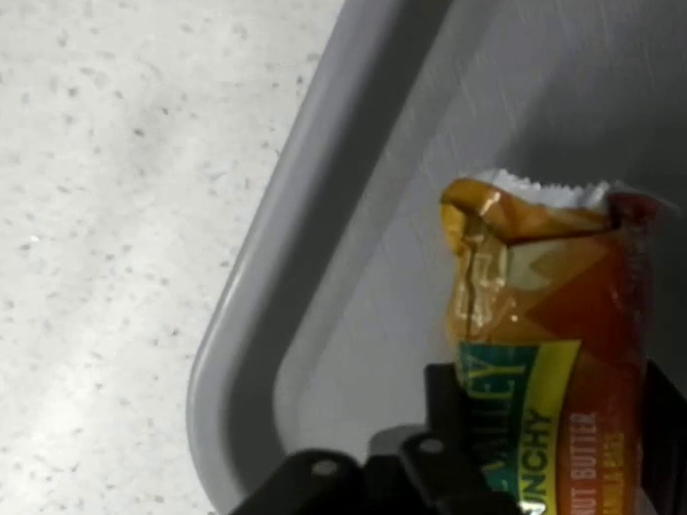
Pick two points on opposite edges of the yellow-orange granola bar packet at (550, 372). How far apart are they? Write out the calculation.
Physical span ≈ 3.8 cm
Edges: (455, 366), (642, 379)
Span in pixels = √((642 - 455)² + (379 - 366)²) = 187 px
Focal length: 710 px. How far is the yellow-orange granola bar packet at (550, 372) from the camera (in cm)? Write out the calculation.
Distance from the camera = focal length · physical span / span in pixels = 710 · 3.8 / 187 = 14.4 cm
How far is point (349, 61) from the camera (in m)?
0.155
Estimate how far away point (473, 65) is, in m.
0.169
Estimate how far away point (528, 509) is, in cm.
14.8
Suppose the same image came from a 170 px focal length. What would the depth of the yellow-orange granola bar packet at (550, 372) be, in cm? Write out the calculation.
Distance from the camera = focal length · physical span / span in pixels = 170 · 3.8 / 187 = 3.5 cm
